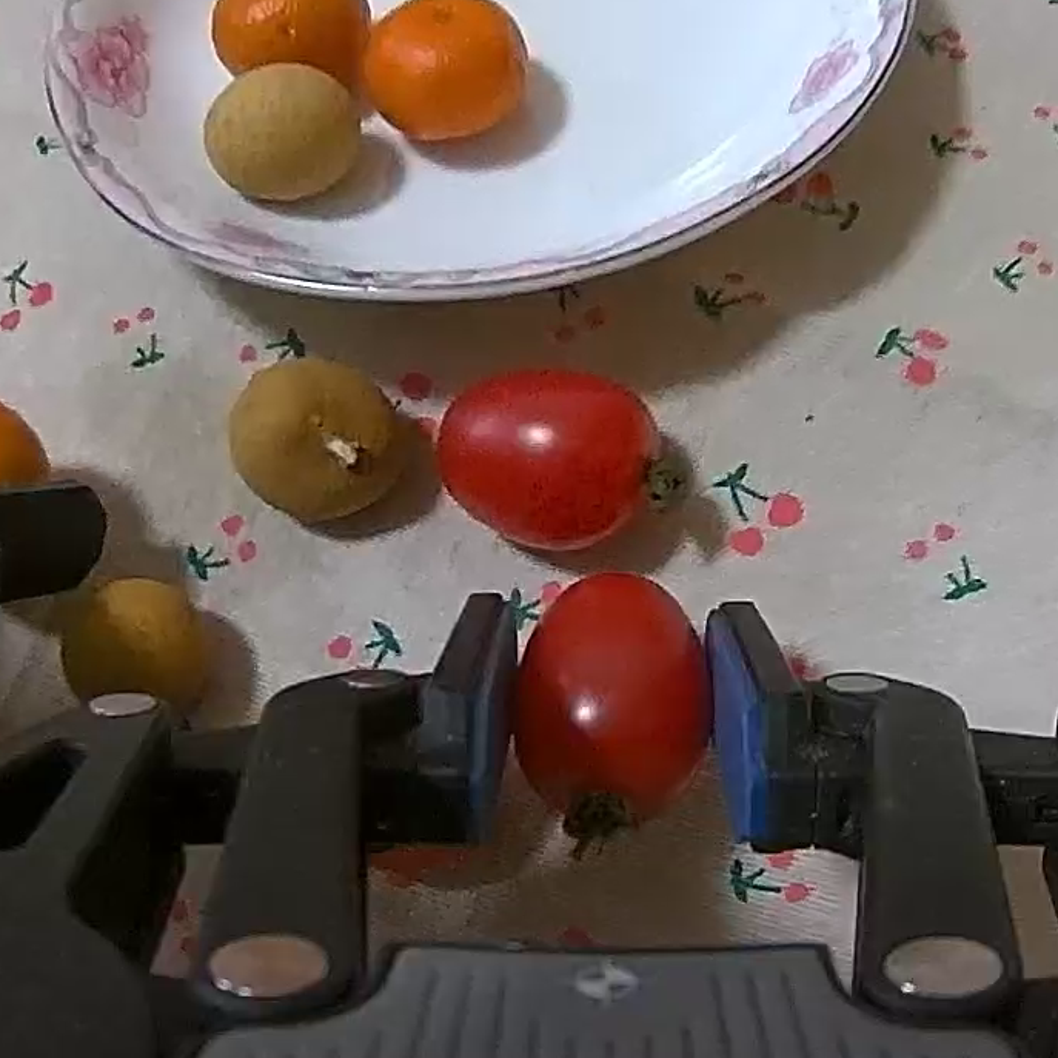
**Question:** Imagine a barrier running down the left edge of the frame. Which would be nearer to it sideways, the red tomato at [545, 455] or the small tan fruit at [314, 441]?
A) the red tomato B) the small tan fruit
**Answer:** B)

**Question:** When shrinking the frame from the left edge only, which survives the crop longest, the small tan fruit at [314, 441] or the red tomato at [545, 455]?
A) the small tan fruit B) the red tomato
**Answer:** B)

**Question:** Suppose the image is rotated 180 degrees. Which of the orange at [442, 65] or the red tomato at [545, 455] would end up nearer the top edge?
A) the orange B) the red tomato
**Answer:** B)

